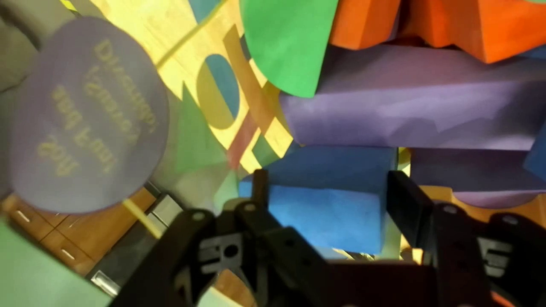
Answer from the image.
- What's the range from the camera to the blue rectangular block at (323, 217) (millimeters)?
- 151 millimeters.
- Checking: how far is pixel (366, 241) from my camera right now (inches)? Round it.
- It's about 6 inches away.
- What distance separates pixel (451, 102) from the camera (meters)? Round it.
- About 0.15 meters from the camera.
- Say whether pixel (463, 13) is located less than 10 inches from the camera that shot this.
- Yes.
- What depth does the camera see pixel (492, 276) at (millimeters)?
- About 116 millimeters from the camera.
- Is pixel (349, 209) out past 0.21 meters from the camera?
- No.
